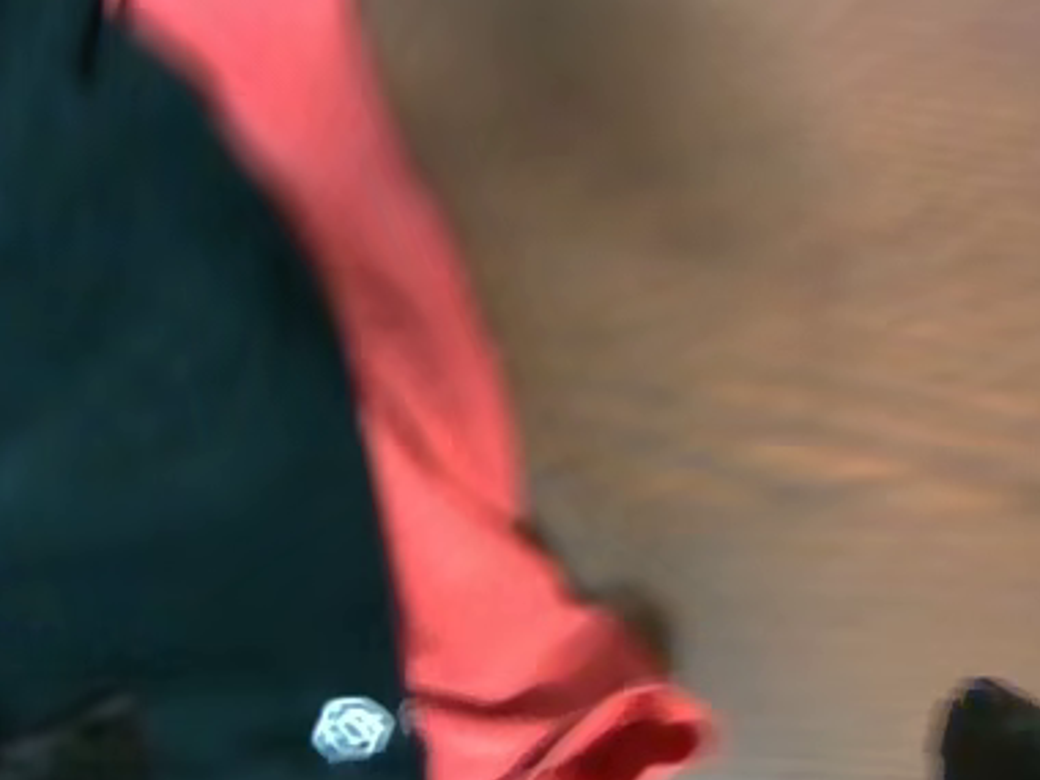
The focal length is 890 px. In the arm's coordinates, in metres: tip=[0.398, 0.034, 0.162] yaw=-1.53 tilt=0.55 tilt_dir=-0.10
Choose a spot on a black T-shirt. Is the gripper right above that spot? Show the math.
Black T-shirt: at (17, 485)
Going straight down, the gripper lands at: (493, 579)
Gap right in the picture ≈ -0.134 m
Gap up in the picture ≈ 0.026 m
Picture right, in the arm's axes = (cos(yaw), sin(yaw)) = (cos(-1.53), sin(-1.53)) = (0.041, -0.999)
Picture up, in the arm's axes = (-sin(yaw), cos(yaw)) = (0.999, 0.041)
Move = gap right × picture right + gap up × picture up = -0.134 × (0.041, -0.999) + 0.026 × (0.999, 0.041) = (0.020, 0.135) m
Goal = tip + move = (0.398, 0.034) + (0.020, 0.135) = (0.418, 0.169) m
Distance to move = √(0.020² + 0.135²) = 0.136 m
Lined up (within 0.02 m)? 0.136 ≥ 0.02, so no
